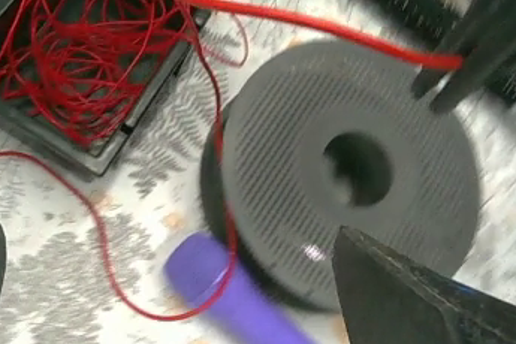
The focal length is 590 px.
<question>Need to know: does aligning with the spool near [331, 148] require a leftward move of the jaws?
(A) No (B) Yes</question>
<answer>A</answer>
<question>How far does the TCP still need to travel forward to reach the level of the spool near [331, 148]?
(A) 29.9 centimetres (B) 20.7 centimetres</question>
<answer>B</answer>
